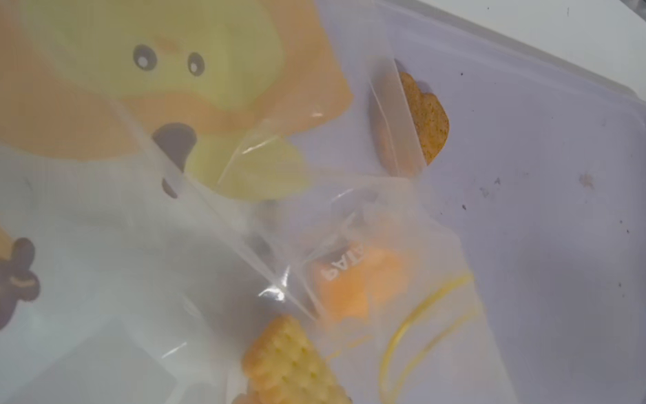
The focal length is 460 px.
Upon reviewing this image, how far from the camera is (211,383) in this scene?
0.190 m

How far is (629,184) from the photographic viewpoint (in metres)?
0.408

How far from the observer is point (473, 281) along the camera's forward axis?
287 mm

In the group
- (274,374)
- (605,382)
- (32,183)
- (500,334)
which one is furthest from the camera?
(605,382)

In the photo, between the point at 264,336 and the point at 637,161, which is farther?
the point at 637,161

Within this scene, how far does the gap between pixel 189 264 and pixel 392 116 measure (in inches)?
4.95

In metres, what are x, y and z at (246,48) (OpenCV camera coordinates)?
(-0.030, -0.060, 0.193)

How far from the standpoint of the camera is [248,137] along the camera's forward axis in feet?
0.638

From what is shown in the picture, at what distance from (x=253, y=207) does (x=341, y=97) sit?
7.0cm

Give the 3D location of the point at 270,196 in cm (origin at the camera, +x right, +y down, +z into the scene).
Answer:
(-2.1, -0.2, 19.9)

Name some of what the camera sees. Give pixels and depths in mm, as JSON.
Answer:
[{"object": "waffle cookie", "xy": [298, 389], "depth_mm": 188}, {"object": "orange cookie", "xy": [357, 280], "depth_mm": 222}]

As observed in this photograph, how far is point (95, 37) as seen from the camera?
16.5cm

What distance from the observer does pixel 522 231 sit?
0.316m

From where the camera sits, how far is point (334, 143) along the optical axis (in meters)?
0.223

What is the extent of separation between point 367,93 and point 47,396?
17.5 centimetres

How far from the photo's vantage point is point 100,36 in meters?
0.166

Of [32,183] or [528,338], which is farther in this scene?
[528,338]

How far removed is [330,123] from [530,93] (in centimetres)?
19.1
